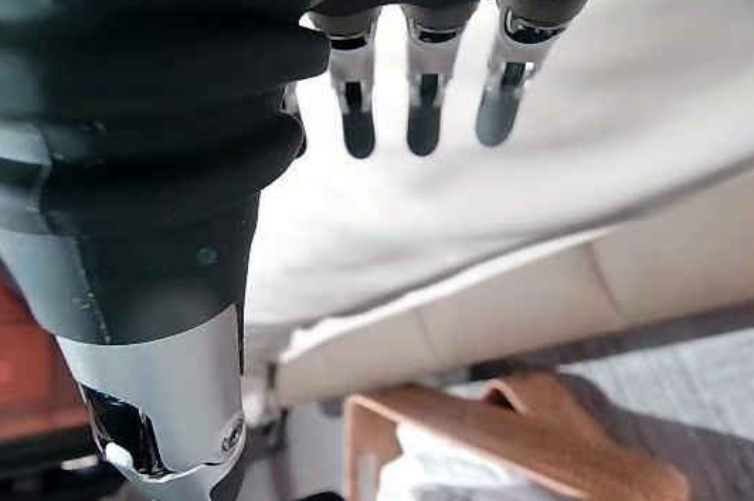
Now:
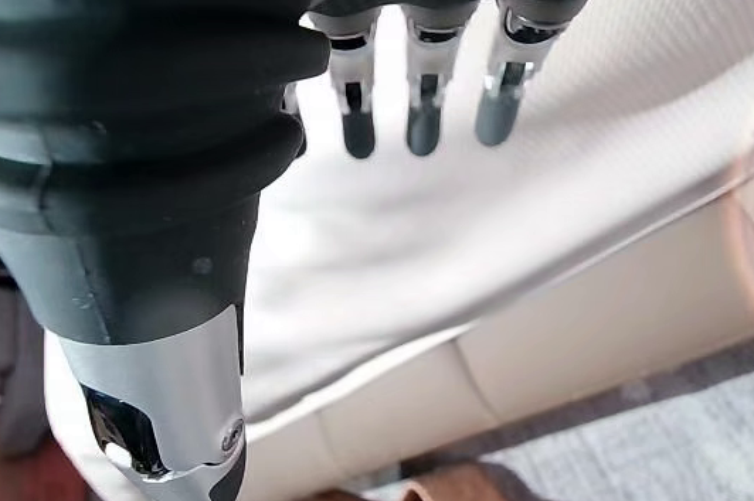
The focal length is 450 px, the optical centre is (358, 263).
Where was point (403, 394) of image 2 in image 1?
[518, 295]
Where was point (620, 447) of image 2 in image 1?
[718, 366]
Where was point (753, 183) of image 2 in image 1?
out of view
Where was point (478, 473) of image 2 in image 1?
[555, 381]
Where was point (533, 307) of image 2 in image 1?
[696, 209]
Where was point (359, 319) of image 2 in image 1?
[507, 210]
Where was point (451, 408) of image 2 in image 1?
[570, 310]
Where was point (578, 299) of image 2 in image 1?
out of view
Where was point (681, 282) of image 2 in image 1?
out of view
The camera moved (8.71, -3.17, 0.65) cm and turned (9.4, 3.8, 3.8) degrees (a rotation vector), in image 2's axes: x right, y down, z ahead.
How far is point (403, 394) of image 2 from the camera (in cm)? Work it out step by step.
In image 1: (518, 295)
Lens distortion: small
Corrected for the turn = (518, 295) rotated by (-9.4, -3.8, -3.8) degrees = (493, 359)
Parallax in x = 493 − 403 = 90 px
Pixels from centre = 493 − 358 = 135 px
Depth = (focal length × move right − pixels from centre × move ahead) / parallax = (450 × 8.71 − 135 × 0.65) / 90 = (3919.5 − 87.75) / 90 = 3831.75 / 90 = 42.6 cm
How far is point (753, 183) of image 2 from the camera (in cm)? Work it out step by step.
In image 1: out of view, so can't triangulate
Estimated depth ≈ 24.8 cm
